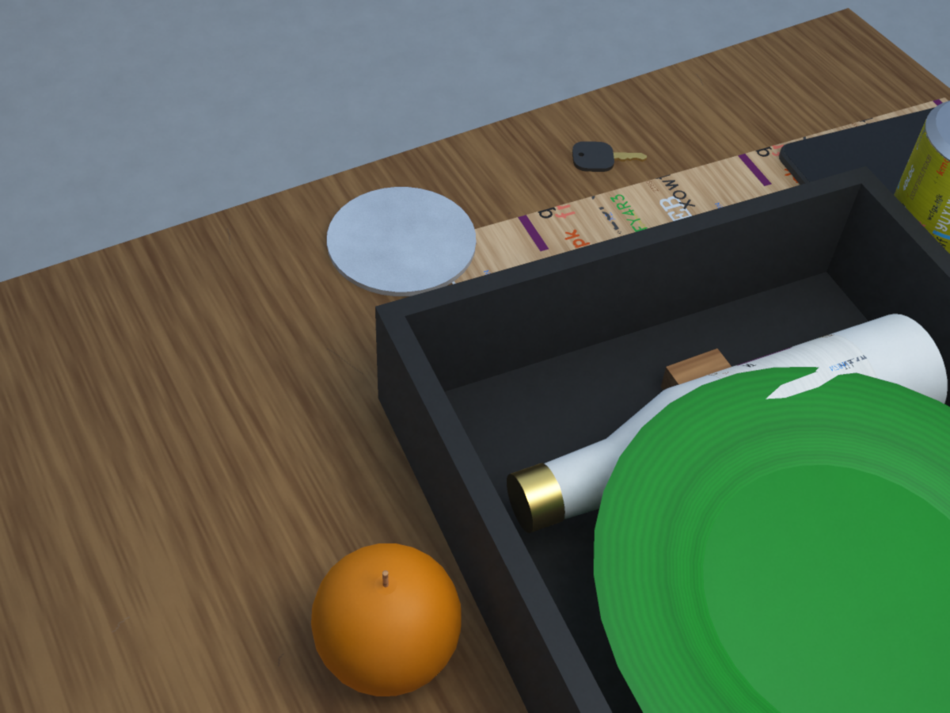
- Is the coaster at 400,241 less than 10 in away from where the picture was taken? (yes/no)
- no
- nearer the camera? the key at 599,156 or point 490,73
- Going with the key at 599,156.
- Camera distance of point 671,677?
- About 19 in.
- please estimate depth for point 519,369
- The depth is 26 in.
- Estimate how far from the lens point 905,539 is.
- 21 in from the camera.
